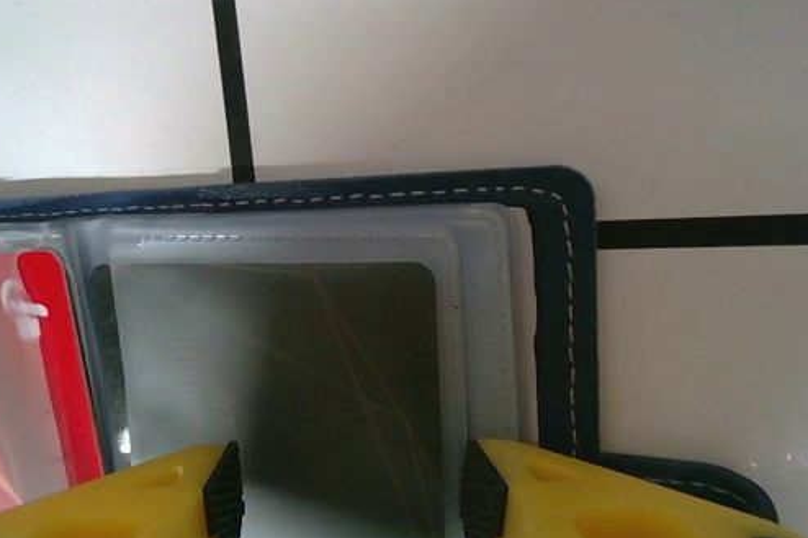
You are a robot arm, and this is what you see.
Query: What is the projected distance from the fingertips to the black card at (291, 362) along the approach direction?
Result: ~1.5 centimeters
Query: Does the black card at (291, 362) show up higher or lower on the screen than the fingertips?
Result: higher
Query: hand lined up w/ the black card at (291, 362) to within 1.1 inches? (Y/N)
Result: Y
